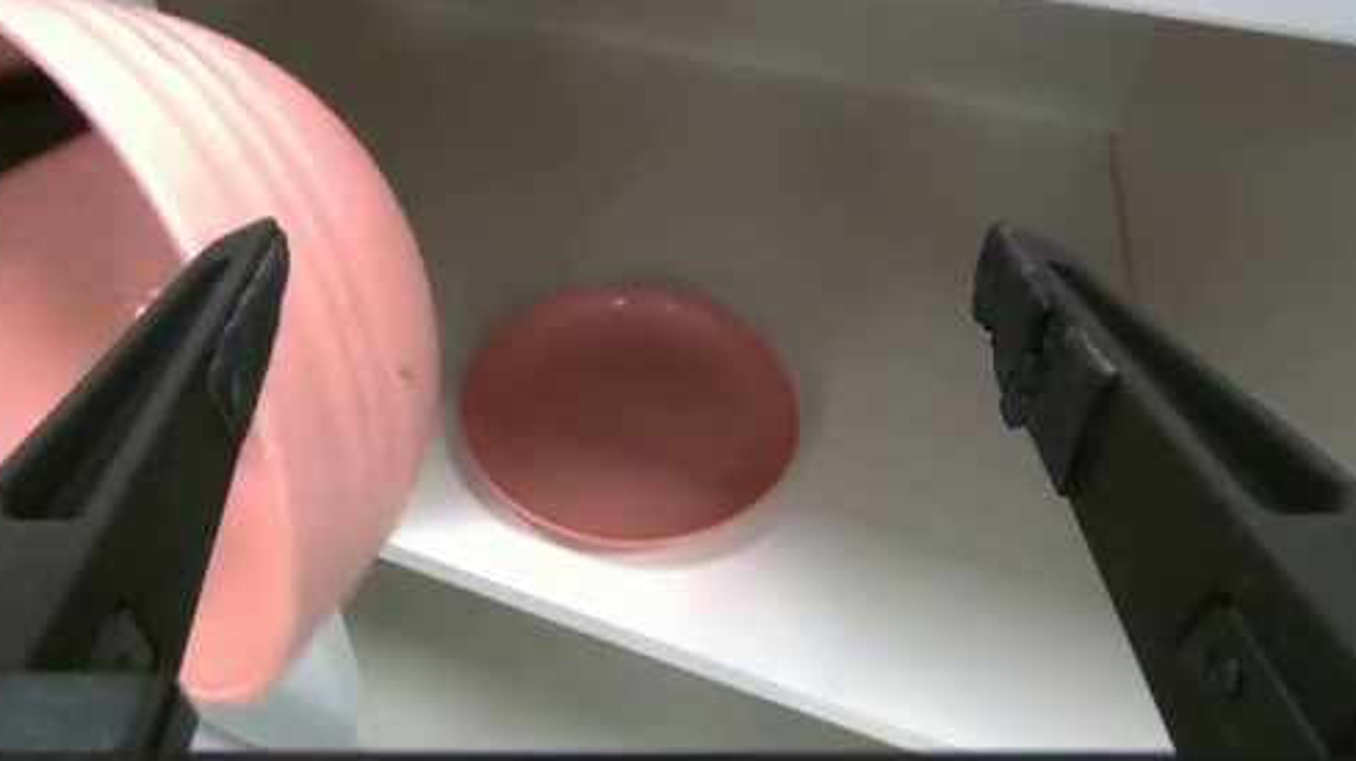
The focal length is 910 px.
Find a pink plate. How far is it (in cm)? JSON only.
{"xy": [629, 416], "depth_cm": 43.1}
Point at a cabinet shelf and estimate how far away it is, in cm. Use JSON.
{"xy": [939, 576], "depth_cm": 36.6}
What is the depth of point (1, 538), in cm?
7.3
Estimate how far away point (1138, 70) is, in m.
0.575
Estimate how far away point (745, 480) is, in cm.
40.3
